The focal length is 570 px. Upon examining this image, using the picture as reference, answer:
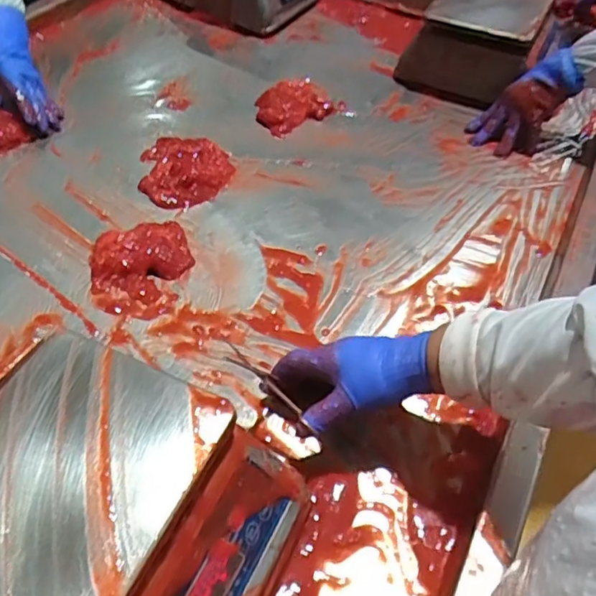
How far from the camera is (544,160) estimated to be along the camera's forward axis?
0.894 meters

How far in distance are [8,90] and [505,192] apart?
2.522ft

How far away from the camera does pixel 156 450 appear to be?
454mm

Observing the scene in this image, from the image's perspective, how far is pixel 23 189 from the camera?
0.811 metres

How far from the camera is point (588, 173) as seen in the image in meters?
0.889

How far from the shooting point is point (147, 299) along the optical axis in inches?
28.29

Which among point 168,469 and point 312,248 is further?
point 312,248

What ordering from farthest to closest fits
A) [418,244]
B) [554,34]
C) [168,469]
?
[554,34]
[418,244]
[168,469]

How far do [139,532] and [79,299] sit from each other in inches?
14.64

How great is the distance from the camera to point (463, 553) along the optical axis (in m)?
0.520

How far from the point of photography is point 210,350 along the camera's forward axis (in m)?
0.670

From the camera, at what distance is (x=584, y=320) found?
420 millimetres

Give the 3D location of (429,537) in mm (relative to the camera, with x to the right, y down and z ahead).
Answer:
(123, 224, 538)

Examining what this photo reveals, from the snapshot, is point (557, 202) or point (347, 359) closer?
point (347, 359)

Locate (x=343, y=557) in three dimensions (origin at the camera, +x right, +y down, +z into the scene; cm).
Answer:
(4.2, 23.7, 52.4)

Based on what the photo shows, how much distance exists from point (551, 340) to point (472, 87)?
0.689 metres

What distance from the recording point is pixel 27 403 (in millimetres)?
474

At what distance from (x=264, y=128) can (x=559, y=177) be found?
1.537 ft

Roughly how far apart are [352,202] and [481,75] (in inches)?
14.11

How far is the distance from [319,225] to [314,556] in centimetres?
44.9

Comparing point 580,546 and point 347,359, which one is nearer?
point 580,546

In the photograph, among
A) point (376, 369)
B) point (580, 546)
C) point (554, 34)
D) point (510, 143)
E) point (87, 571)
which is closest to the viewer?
point (580, 546)

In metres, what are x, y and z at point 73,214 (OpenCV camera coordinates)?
(-0.311, -0.116, 0.795)
